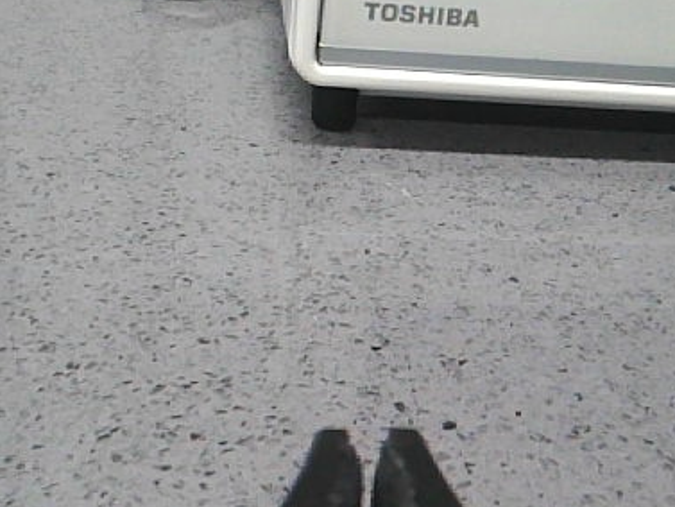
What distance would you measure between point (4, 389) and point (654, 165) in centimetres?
24.7

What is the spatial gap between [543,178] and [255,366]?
0.493 ft

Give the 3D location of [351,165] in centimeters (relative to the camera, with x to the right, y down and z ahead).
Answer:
(0.5, -3.2, 32.0)

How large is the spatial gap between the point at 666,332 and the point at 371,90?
5.40 inches

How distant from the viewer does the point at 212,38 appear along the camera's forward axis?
0.426 metres

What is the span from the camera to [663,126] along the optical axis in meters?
0.369

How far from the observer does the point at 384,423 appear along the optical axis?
208 mm

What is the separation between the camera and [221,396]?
212 millimetres

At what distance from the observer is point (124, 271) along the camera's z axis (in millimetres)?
253

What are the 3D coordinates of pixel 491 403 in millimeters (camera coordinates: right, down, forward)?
(38, 37, 216)

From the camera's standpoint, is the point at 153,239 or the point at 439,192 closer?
the point at 153,239

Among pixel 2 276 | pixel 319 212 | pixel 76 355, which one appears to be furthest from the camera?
pixel 319 212

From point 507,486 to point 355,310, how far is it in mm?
70

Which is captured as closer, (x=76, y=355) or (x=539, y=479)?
(x=539, y=479)

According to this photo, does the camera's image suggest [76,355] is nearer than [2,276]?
Yes

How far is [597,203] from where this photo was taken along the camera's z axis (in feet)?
1.015

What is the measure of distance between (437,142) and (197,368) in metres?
0.160

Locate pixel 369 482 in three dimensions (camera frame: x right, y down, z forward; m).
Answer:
(0.006, 0.046, 0.177)

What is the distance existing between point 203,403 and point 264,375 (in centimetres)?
1.7

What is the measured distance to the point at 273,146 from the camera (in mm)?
330

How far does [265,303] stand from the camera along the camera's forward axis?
244mm

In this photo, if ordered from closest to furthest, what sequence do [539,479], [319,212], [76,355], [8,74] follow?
[539,479], [76,355], [319,212], [8,74]

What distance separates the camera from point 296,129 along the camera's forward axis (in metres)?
0.343
